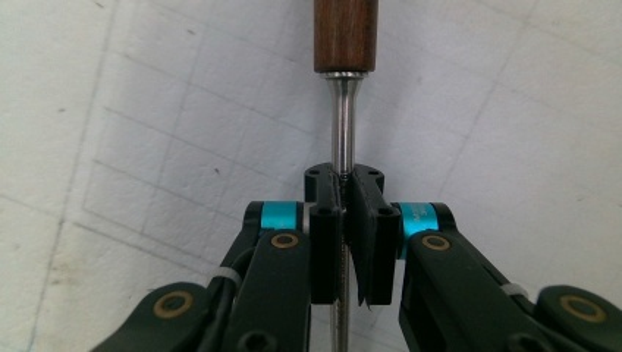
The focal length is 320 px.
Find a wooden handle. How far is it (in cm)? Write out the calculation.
Pixel: (346, 18)
Opposite edges: (314, 35), (376, 35)
Span in pixels = 376 - 314 = 62 px
True span ~ 1.5 cm
Depth = focal length * true span / span in pixels = 320 * 1.5 / 62 = 7.7 cm
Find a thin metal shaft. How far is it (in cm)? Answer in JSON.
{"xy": [344, 81], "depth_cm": 8.1}
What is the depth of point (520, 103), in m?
0.107
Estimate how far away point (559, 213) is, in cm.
11.3
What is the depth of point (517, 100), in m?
0.107
